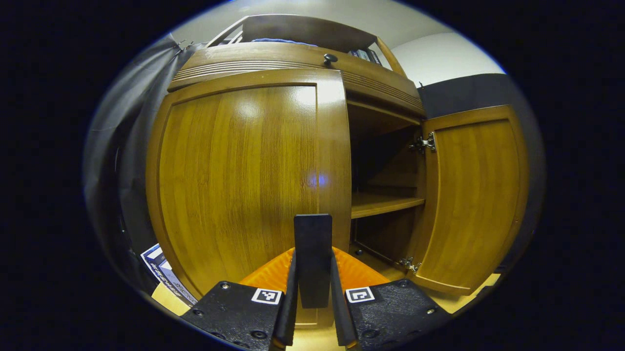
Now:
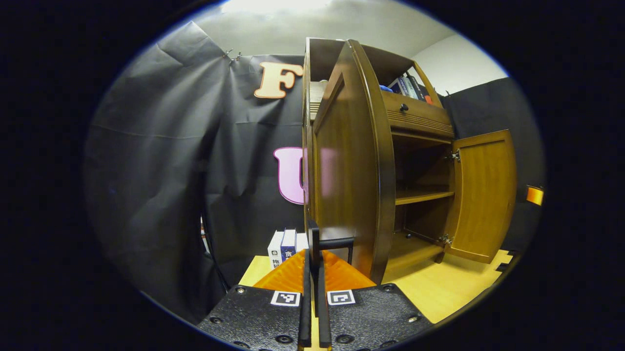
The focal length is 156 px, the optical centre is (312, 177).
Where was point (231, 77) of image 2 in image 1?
[172, 66]
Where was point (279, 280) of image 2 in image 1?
on the gripper
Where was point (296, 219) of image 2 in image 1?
hidden
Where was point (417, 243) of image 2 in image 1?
[371, 262]
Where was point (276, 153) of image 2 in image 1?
hidden
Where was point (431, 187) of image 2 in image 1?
[389, 190]
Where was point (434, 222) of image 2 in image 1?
[393, 239]
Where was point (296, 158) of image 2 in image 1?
hidden
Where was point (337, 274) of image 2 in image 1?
on the gripper
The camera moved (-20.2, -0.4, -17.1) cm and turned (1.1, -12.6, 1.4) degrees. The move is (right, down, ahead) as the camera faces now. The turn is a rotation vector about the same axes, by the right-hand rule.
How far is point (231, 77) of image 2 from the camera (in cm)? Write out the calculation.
In image 1: (172, 66)
Lens distortion: too large to triangulate
Estimated depth ~ 61.9 cm
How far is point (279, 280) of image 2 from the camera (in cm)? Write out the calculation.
In image 1: it moves with the camera, so can't triangulate
Estimated depth ~ 7.7 cm
